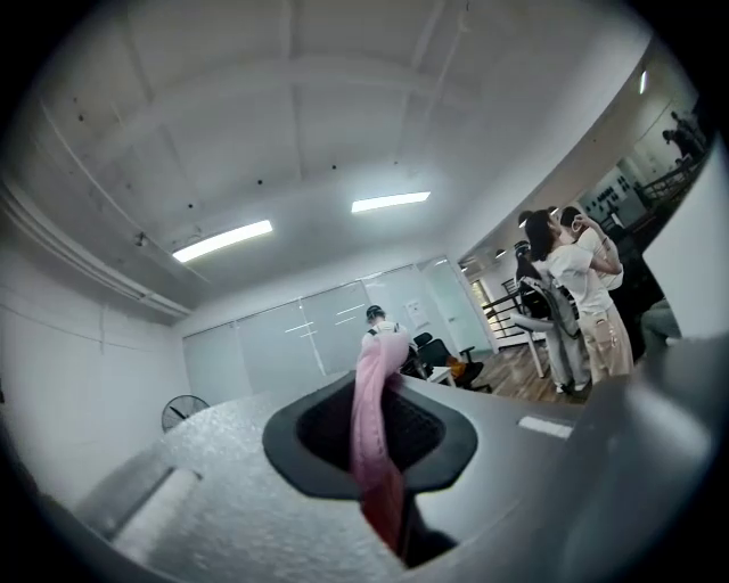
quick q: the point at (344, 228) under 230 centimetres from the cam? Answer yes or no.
No
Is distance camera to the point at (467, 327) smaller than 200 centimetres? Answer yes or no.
No
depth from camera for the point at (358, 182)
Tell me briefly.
About 280 centimetres.
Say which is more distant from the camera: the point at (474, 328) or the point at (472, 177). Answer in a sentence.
The point at (474, 328) is the more distant one.
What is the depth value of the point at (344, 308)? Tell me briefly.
Roughly 291 centimetres from the viewpoint.
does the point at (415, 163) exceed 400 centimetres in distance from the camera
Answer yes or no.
No
